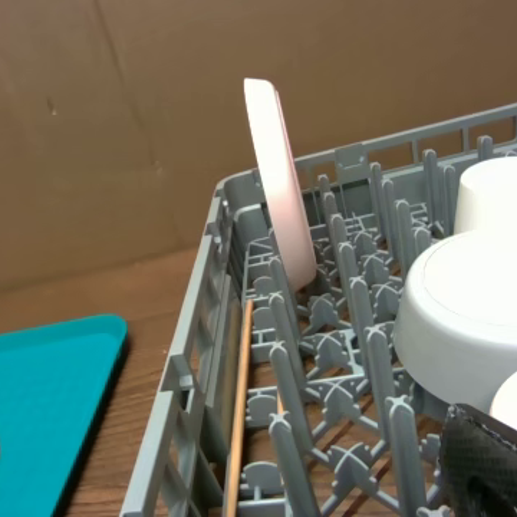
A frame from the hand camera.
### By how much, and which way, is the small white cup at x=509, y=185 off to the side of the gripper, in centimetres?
Probably 18.6 centimetres right.

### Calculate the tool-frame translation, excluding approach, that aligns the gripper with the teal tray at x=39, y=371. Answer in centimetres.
Move the gripper 18.3 centimetres left and 23.4 centimetres down.

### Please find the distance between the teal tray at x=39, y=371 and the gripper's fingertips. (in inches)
The teal tray at x=39, y=371 is 17.0 inches away.

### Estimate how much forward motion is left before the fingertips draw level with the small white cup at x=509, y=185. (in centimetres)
Approximately 21.6 centimetres.

